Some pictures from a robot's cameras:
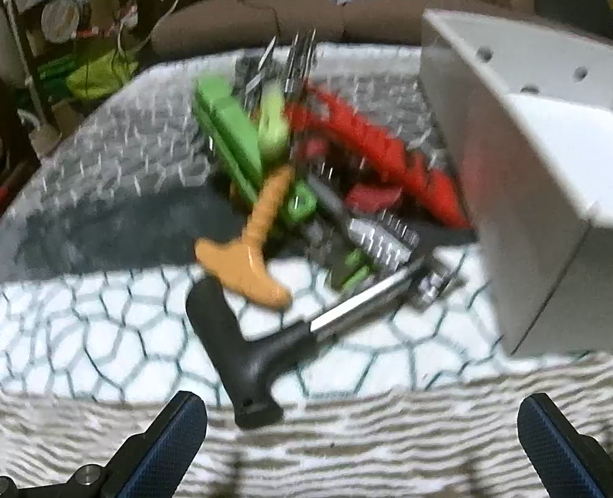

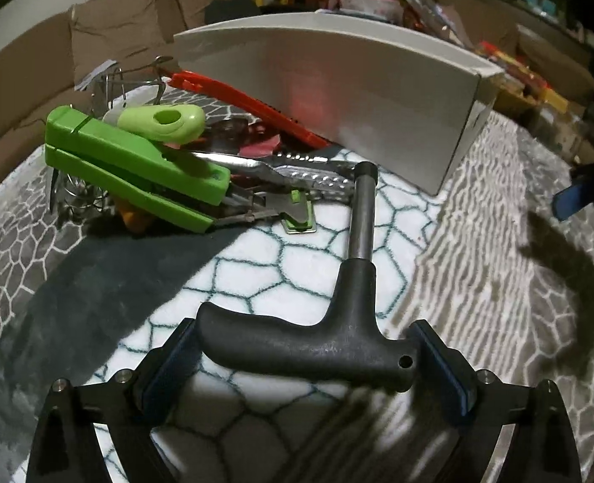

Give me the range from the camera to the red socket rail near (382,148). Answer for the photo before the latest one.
About 229 millimeters.
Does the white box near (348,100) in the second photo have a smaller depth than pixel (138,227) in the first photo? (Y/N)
Y.
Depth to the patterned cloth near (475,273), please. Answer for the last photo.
About 135 millimeters.
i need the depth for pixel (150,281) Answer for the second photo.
About 127 millimeters.
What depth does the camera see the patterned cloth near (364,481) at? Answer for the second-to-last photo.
About 143 millimeters.
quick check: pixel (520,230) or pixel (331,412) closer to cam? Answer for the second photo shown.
Pixel (331,412).
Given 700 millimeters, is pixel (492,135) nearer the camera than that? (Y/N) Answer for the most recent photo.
Y.
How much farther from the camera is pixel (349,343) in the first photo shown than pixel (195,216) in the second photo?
53 millimeters.
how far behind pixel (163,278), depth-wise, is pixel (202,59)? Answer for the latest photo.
About 133 millimeters.
